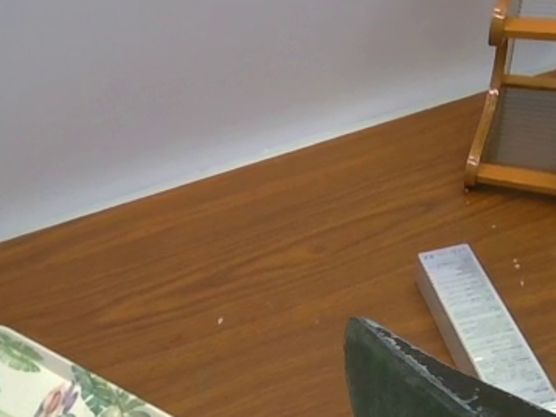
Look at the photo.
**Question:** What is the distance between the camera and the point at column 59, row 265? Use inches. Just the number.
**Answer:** 24.9

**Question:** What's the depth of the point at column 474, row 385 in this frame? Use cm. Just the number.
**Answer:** 10.3

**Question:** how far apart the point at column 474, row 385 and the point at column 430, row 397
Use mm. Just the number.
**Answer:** 10

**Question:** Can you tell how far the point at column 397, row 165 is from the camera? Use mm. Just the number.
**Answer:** 687

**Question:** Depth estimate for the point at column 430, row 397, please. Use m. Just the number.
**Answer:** 0.098

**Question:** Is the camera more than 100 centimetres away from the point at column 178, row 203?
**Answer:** nope

